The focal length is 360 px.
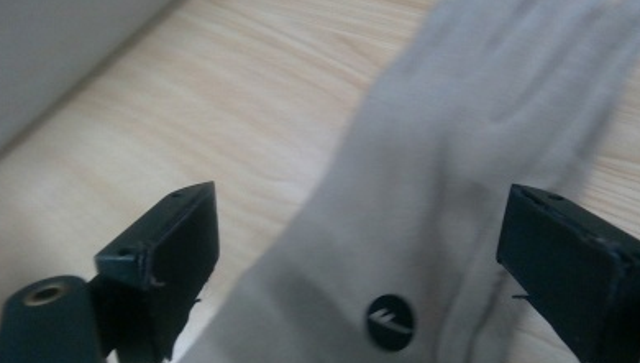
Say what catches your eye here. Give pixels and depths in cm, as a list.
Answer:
- glove (435, 237): 14.2 cm

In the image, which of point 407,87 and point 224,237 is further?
point 407,87

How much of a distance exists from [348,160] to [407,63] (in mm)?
68

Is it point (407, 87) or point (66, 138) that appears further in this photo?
point (66, 138)

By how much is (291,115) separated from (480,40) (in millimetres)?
109

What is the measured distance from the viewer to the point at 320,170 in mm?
168

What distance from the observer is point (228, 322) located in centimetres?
14.0

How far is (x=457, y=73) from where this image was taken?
0.183 m

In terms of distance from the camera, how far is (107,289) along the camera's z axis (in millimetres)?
64

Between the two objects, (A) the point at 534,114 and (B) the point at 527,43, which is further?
(B) the point at 527,43

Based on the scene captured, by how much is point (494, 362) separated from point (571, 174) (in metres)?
0.082

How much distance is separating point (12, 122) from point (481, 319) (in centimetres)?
26.3

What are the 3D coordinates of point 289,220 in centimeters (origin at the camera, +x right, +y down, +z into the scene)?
(-1.3, 1.7, 15.7)

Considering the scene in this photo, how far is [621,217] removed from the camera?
13.3 cm

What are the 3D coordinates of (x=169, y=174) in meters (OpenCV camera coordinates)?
(-0.077, -0.003, 0.182)

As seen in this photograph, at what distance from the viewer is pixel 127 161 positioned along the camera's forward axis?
0.192 m

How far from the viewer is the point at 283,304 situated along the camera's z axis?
139 millimetres

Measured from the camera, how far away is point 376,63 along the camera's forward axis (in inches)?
7.74
